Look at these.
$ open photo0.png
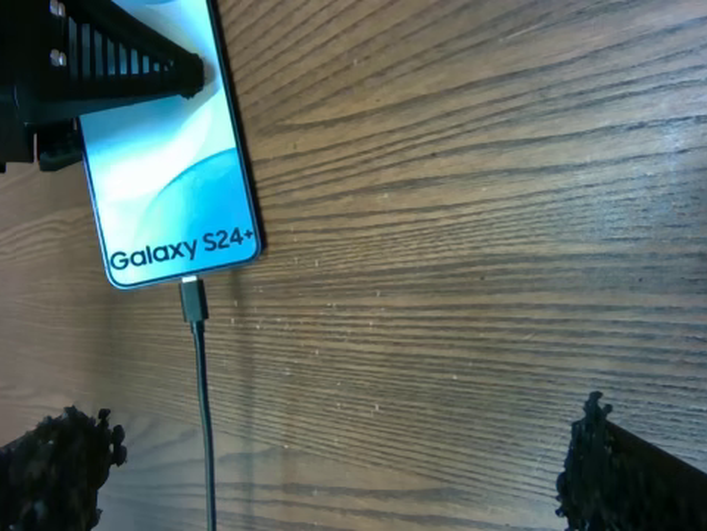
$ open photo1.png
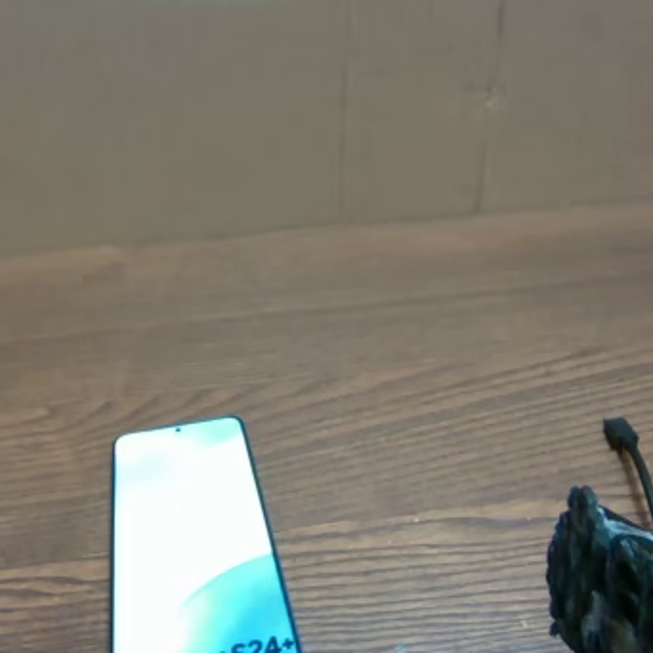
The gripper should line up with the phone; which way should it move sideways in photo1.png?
Left.
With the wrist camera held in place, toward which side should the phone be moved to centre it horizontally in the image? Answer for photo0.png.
Right.
